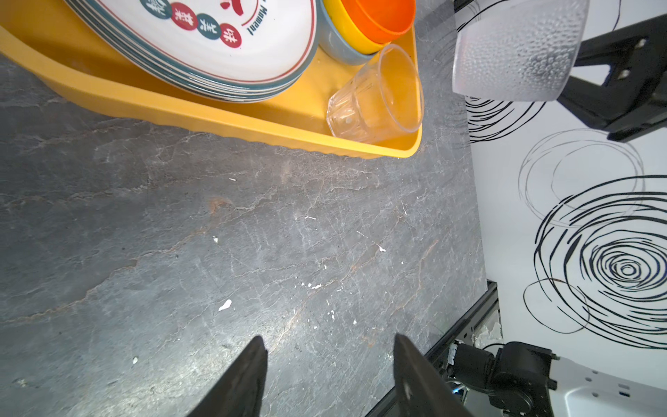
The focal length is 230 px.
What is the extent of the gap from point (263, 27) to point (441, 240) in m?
0.434

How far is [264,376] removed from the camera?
0.297ft

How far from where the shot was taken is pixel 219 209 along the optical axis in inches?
8.12

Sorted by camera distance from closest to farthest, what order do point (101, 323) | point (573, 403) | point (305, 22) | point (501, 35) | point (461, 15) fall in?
1. point (101, 323)
2. point (501, 35)
3. point (305, 22)
4. point (573, 403)
5. point (461, 15)

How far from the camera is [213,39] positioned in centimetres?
18.4

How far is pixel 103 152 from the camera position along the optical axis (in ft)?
0.529

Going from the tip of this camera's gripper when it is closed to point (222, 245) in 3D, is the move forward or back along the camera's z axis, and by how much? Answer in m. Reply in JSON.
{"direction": "forward", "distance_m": 0.112}

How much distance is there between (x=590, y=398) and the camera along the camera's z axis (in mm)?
287

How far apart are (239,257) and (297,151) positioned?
0.122 meters

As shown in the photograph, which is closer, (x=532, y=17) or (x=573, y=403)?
(x=532, y=17)

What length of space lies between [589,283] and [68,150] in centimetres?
84.5

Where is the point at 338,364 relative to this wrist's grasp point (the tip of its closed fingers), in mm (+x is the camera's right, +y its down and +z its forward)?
(10, 119, 184)

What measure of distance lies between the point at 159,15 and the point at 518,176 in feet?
2.389

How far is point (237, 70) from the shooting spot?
186 millimetres

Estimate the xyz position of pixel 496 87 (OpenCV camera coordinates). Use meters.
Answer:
(0.141, -0.100, 0.199)

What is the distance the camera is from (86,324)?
0.492 ft

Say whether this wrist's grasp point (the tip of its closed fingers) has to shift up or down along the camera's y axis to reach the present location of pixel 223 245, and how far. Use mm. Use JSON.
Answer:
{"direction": "up", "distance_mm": 23}

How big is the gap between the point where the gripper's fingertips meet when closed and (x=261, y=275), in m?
0.148

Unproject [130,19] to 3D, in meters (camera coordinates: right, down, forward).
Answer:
(-0.124, -0.112, 0.144)

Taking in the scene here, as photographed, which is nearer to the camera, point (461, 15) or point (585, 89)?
point (585, 89)

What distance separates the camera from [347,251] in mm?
302

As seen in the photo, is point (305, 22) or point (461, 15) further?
point (461, 15)

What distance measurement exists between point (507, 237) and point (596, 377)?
359mm

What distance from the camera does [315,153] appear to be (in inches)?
10.99

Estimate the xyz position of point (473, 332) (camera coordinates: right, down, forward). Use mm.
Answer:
(314, 246, 511)

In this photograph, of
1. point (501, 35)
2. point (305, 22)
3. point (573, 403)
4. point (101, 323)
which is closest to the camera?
point (101, 323)

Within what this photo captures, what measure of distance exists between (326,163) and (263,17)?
0.145m
